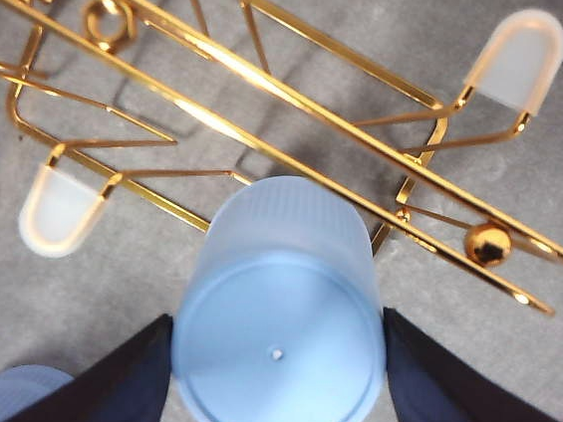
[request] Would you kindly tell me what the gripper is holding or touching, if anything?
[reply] The gripper has a light blue, cup-like object between its dark fingers.
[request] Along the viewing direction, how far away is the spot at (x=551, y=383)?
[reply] Approximately 0.276 meters
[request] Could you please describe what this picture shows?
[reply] A light blue, cup-like object sits between dark gripper fingers beside a gold wire rack with pale rounded tips, above a grey surface, with part of another blue object at the lower left.
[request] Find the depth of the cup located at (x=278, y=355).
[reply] Approximately 0.117 meters
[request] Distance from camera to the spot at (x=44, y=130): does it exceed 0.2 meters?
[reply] Yes
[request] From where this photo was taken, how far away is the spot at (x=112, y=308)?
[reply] Approximately 0.277 meters
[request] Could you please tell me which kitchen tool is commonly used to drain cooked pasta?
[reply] A colander
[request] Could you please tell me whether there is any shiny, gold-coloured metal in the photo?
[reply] Yes, there are shiny gold-coloured metal wires in the photo.
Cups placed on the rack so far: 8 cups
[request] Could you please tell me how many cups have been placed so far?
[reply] 8 cups
